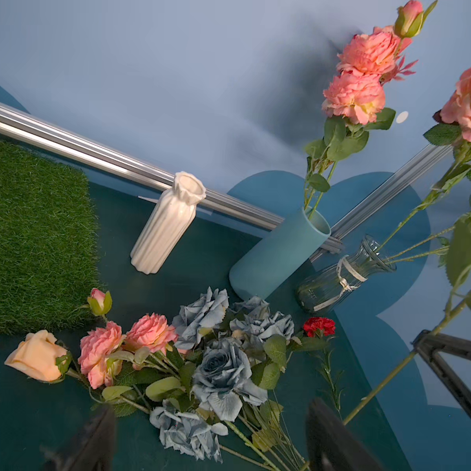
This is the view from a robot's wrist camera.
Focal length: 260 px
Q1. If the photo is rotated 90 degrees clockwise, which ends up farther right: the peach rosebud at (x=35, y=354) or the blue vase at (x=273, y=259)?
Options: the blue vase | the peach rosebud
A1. the blue vase

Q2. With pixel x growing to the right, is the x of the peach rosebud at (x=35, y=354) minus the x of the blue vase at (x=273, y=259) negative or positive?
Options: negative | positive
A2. negative

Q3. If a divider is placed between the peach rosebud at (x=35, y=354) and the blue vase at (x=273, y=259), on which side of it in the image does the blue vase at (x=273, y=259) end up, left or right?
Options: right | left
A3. right

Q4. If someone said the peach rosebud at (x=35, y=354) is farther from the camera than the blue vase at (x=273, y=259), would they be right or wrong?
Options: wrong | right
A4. wrong

